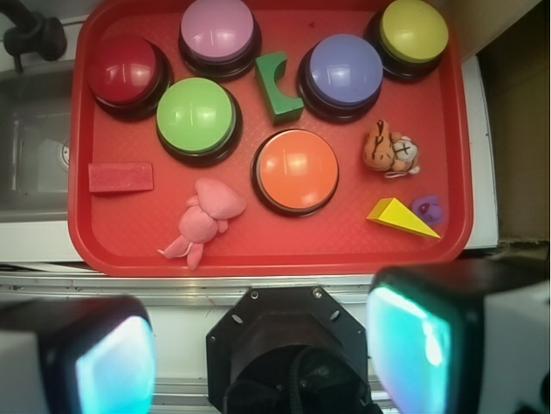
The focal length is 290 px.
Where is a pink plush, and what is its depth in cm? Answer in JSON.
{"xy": [215, 204], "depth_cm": 25.8}
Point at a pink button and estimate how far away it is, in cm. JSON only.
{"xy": [217, 26], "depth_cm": 26.6}
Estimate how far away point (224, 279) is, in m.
0.28
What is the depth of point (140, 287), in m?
0.28
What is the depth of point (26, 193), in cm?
28.9
